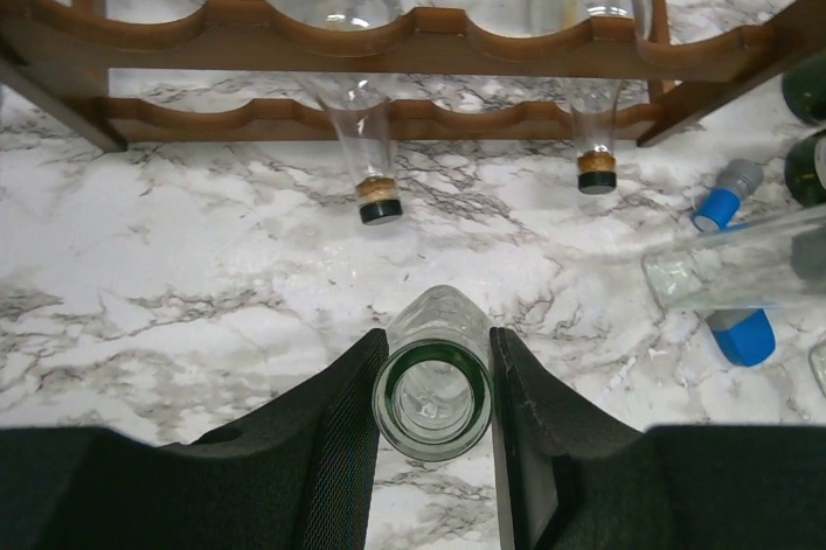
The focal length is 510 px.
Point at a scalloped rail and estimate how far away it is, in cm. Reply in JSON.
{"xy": [270, 118], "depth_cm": 33.8}
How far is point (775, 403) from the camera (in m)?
0.45
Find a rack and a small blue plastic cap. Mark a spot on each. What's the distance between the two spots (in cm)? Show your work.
Rack: at (47, 44), depth: about 23.0 cm
Small blue plastic cap: at (741, 327), depth: about 42.3 cm
Gap in the image plane: about 45.1 cm
Depth gap = 42.3 - 23.0 = 19.3 cm
Distance = sqrt(gap in the image plane^2 + depth gap^2) = sqrt(45.1^2 + 19.3^2) = 49.1 cm
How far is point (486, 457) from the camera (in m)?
0.39
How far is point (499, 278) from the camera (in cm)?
40.4
